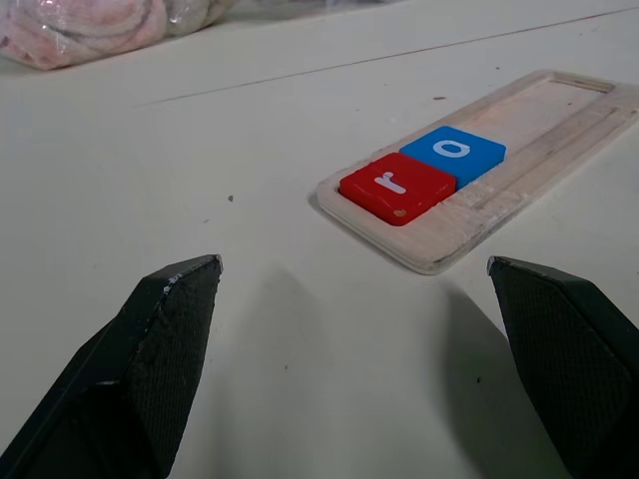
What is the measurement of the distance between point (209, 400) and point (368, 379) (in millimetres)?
42

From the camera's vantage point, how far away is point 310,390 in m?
0.101

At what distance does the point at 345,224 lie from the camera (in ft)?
0.501

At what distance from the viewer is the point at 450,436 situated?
3.47 inches

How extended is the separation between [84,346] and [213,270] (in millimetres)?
38

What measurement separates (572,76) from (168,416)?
0.906 feet

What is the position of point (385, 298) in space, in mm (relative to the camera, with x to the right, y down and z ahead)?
(20, 18, 121)

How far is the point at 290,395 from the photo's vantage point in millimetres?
101

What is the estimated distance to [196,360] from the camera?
8.4cm

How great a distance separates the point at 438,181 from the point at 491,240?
31 mm

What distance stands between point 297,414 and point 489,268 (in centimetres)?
6.0

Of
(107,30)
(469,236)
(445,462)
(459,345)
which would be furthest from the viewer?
(107,30)

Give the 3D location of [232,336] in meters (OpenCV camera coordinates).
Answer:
(-0.026, 0.028, 0.117)

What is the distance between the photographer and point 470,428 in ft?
0.292

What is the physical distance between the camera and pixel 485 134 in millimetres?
194

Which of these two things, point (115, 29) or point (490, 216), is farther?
point (115, 29)

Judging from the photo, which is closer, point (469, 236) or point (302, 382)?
point (302, 382)

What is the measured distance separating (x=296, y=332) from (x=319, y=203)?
66 mm

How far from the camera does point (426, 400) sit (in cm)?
9.5

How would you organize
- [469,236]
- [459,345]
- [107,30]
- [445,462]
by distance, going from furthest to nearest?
1. [107,30]
2. [469,236]
3. [459,345]
4. [445,462]

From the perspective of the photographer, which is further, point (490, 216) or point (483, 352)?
point (490, 216)

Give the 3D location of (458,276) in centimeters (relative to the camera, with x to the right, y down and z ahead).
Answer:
(4.4, 1.1, 12.4)

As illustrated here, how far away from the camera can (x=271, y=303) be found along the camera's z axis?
12.5cm
